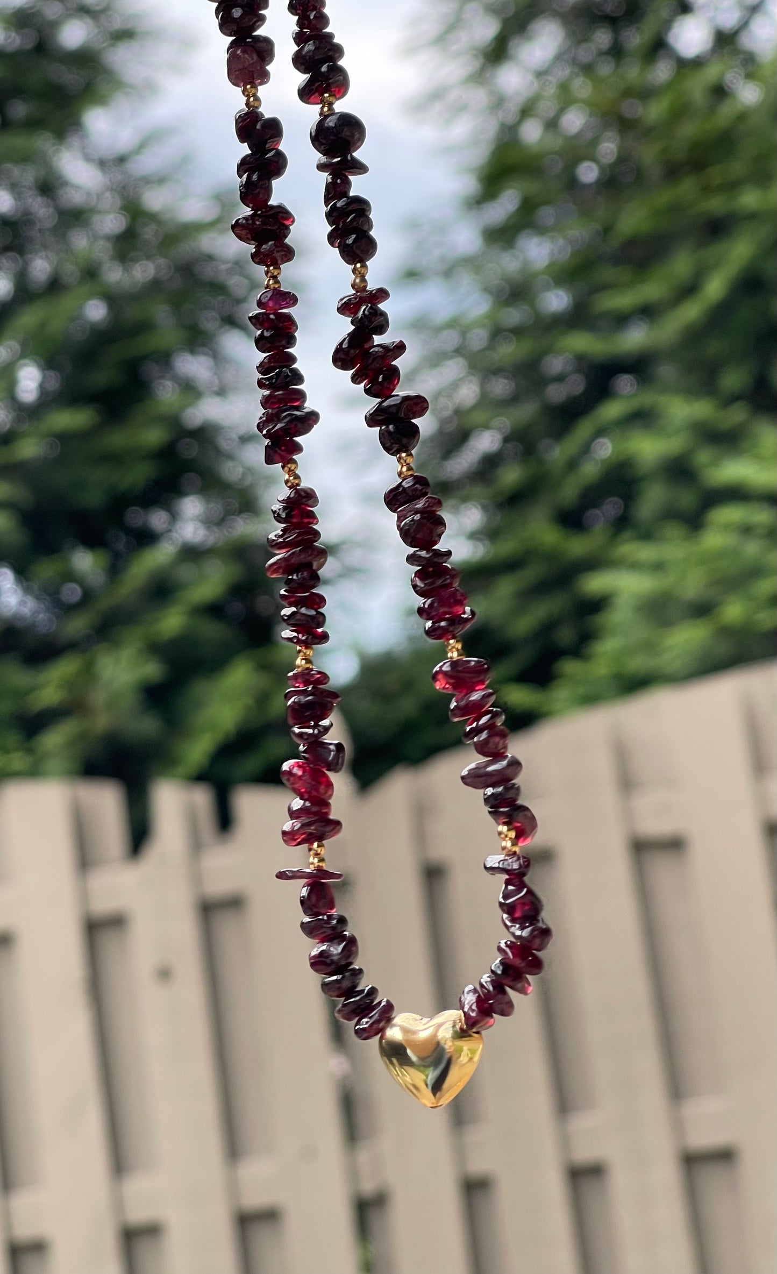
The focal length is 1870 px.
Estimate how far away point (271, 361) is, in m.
0.239
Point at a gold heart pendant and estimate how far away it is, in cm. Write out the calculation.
Pixel: (430, 1055)
Edges: (380, 1037), (474, 1069)
Apparent span = sqrt((474 - 380)^2 + (1069 - 1037)^2) = 99 px
Real span ≈ 1.2 cm
Depth = focal length * real span / apparent span = 1870 * 1.2 / 99 = 22.7 cm
